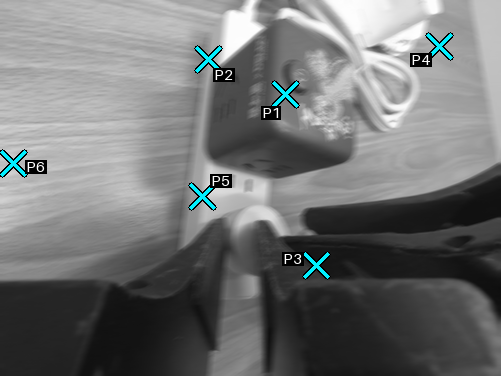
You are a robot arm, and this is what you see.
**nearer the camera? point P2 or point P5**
point P5

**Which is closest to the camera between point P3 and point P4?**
point P3

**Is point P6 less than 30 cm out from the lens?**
yes

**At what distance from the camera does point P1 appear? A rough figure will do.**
around 12 cm

